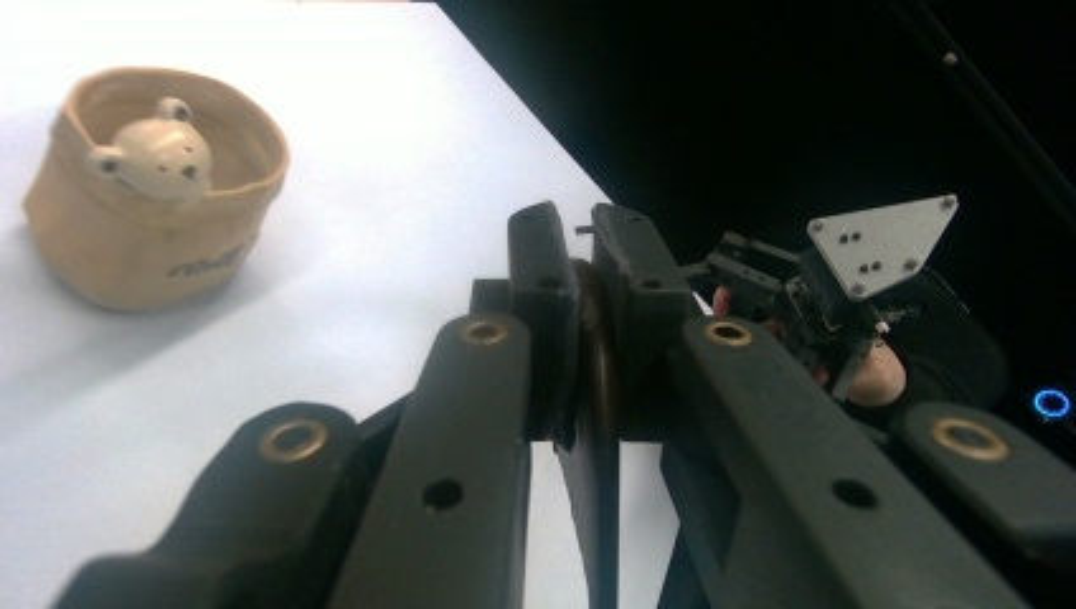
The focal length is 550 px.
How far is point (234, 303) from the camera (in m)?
0.274
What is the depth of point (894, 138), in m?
1.075
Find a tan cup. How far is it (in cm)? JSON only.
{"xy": [135, 247], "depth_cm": 20.9}
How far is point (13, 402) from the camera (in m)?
0.200
